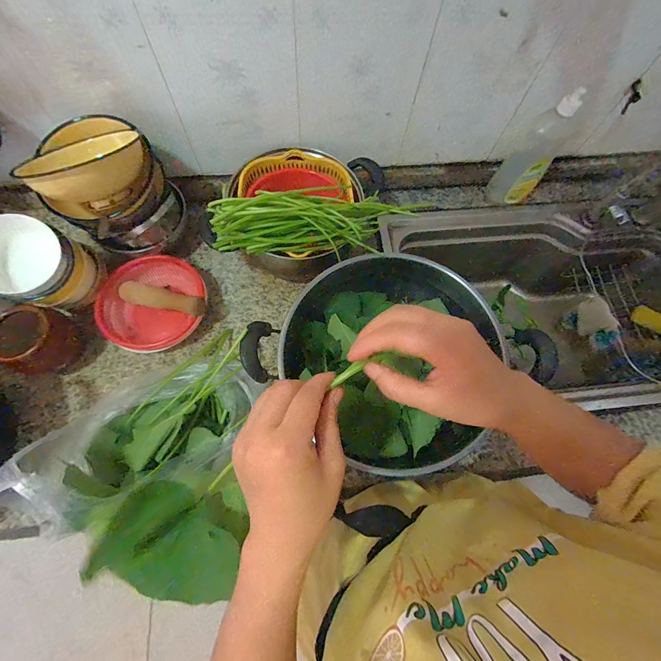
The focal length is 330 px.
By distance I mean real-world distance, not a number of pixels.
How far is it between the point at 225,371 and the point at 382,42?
0.555 metres

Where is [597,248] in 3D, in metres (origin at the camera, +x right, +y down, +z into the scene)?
(0.643, -0.197, 0.787)

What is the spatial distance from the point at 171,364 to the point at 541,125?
817 millimetres

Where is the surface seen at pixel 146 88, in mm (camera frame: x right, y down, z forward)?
(-289, -379, 513)

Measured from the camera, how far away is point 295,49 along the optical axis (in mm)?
481

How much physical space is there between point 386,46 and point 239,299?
1.544 feet

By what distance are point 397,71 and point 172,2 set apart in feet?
1.087

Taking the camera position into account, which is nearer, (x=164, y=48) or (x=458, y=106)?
(x=164, y=48)

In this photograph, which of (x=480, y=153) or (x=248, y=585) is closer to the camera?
(x=248, y=585)

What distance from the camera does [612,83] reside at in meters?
0.712

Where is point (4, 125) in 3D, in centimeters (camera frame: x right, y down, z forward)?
(-51.5, -32.3, 51.6)

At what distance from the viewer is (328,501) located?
0.707 feet

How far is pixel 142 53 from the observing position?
1.539 feet

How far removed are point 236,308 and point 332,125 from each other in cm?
37.9

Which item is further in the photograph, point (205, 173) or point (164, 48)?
point (205, 173)

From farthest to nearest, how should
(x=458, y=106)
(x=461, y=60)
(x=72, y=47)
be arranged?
(x=458, y=106) → (x=461, y=60) → (x=72, y=47)

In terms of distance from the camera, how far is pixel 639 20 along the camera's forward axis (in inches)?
23.18

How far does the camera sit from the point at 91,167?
0.472 meters

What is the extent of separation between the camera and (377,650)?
0.220 metres

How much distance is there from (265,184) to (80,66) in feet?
0.987

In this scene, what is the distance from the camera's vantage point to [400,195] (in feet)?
2.413

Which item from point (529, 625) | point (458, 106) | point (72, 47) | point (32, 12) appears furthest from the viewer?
point (458, 106)

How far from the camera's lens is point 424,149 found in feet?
2.228
